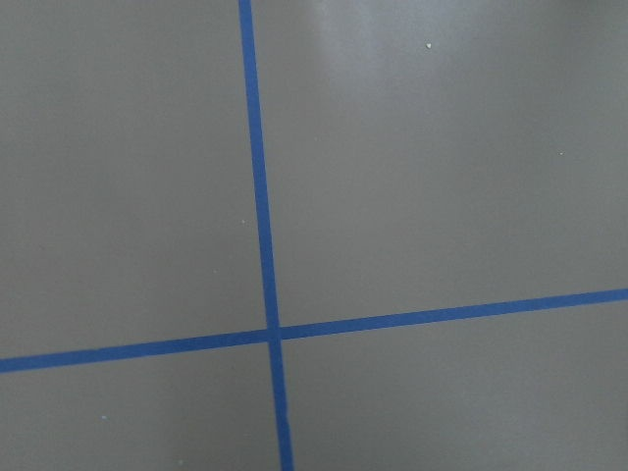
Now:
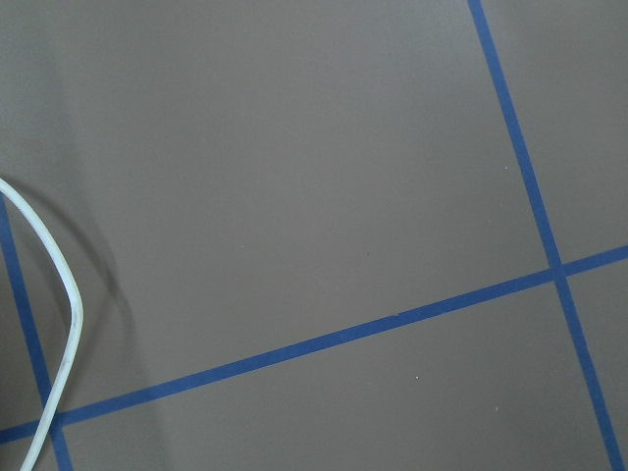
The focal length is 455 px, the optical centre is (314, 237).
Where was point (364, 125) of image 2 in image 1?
[105, 150]
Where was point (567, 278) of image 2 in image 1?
[281, 341]
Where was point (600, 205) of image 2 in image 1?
[330, 276]
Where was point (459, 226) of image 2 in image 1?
[182, 270]
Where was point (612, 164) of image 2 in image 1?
[351, 238]
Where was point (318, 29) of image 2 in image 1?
[78, 44]
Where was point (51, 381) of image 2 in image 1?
out of view
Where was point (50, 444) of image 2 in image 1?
out of view
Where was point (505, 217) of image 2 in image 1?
[232, 270]
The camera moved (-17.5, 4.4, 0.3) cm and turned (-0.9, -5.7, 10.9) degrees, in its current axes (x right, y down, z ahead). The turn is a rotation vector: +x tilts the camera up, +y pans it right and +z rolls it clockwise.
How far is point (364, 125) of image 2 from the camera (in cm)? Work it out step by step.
Same point in image 1: (105, 150)
Lens distortion: small
With the camera's turn undone = (105, 150) rotated by (0.9, 5.7, -10.9) degrees = (144, 182)
Parallax in x = 144 - 364 = -220 px
Pixels from centre = 144 - 314 = -170 px
Depth = (focal length * move right - pixels from centre * move ahead) / parallax = (455 * (-17.5) - (-170) * 0.3) / (-220) = (-7962.5 - (-51)) / (-220) = -7911.5 / (-220) = 36.0 cm
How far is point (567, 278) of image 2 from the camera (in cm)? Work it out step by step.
Same point in image 1: (281, 341)
Lens distortion: small
With the camera's turn undone = (281, 341) rotated by (0.9, 5.7, -10.9) degrees = (346, 334)
Parallax in x = 346 - 567 = -221 px
Pixels from centre = 346 - 314 = 32 px
Depth = (focal length * move right - pixels from centre * move ahead) / parallax = (455 * (-17.5) - 32 * 0.3) / (-221) = (-7962.5 - 9.6) / (-221) = -7972.1 / (-221) = 36.1 cm
